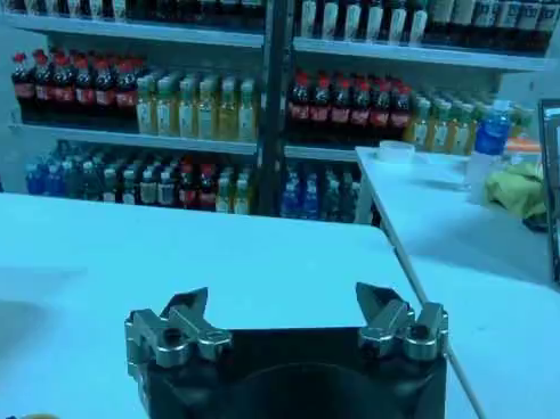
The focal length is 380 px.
Operator: Tell me the distance from the viewpoint to the spot at pixel <191, 261>.
1. 99.5 centimeters 2. 49.2 centimeters 3. 24.3 centimeters
Robot: 2
Operator: Is the gap between the camera and the spot at pixel <559, 285> smaller than 30 centimeters?
1. Yes 2. No
Robot: 2
Operator: Say which is nearer to the lens: the spot at pixel <352, 263> or the spot at pixel <78, 194>.
1. the spot at pixel <352, 263> 2. the spot at pixel <78, 194>
Robot: 1
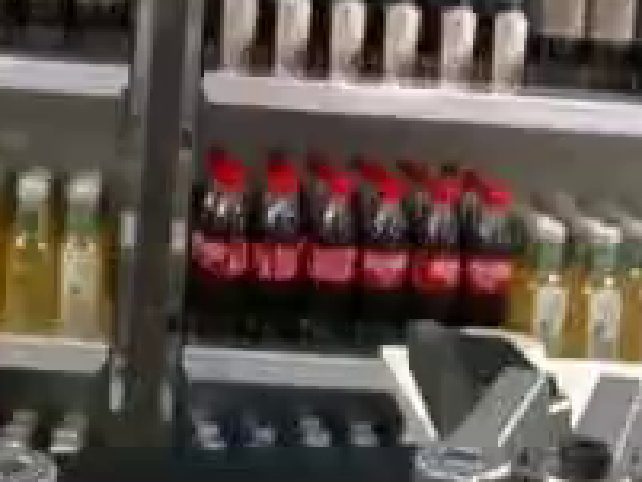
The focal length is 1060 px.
Operator: Tell me the distance from the viewpoint to the spot at pixel <237, 317>.
1. 143.0 centimeters 2. 239.4 centimeters
Robot: 1
Operator: Is the gap between the camera and the spot at pixel <435, 30> smaller than 220 centimeters?
1. Yes 2. No
Robot: 1
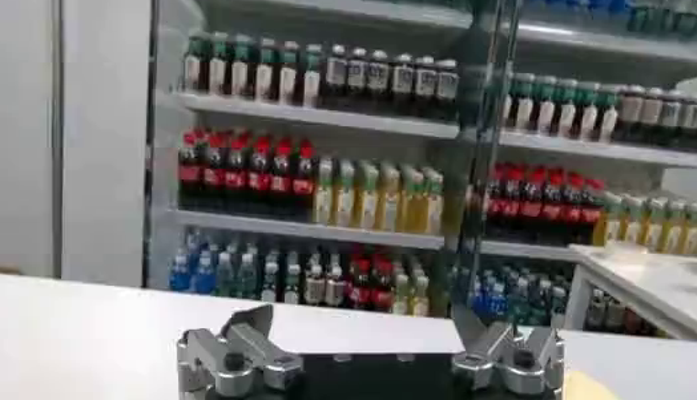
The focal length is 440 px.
Operator: Tell me the distance from the viewpoint to the spot at pixel <119, 203>.
1. 108.8 centimeters 2. 367.2 centimeters 3. 199.9 centimeters
Robot: 3
Operator: Is the gap between the camera and the spot at pixel <15, 153> smaller than 100 centimeters?
1. No 2. Yes
Robot: 1
